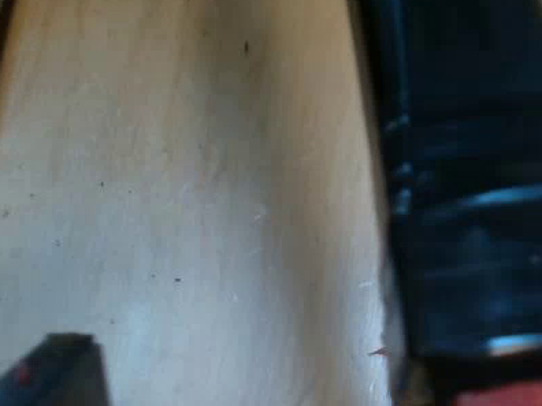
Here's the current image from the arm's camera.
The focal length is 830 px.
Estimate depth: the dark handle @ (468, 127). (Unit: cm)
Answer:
8.2
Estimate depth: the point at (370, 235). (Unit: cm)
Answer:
23.9
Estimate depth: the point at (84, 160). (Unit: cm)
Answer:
25.2
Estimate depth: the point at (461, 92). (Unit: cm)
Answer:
8.4
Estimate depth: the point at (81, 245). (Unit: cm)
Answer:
24.4
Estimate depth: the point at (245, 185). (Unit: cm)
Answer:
24.7
